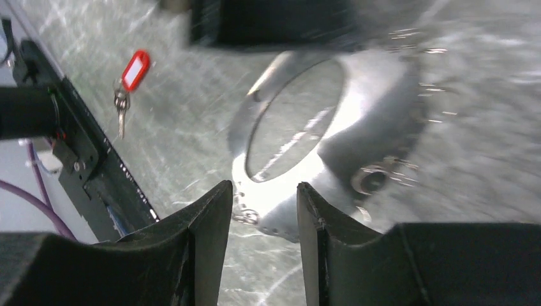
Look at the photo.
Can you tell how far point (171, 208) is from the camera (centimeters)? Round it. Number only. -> 29
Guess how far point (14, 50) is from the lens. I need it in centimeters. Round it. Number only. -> 36
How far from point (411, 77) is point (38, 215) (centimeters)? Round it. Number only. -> 55
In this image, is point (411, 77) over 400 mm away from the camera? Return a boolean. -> false
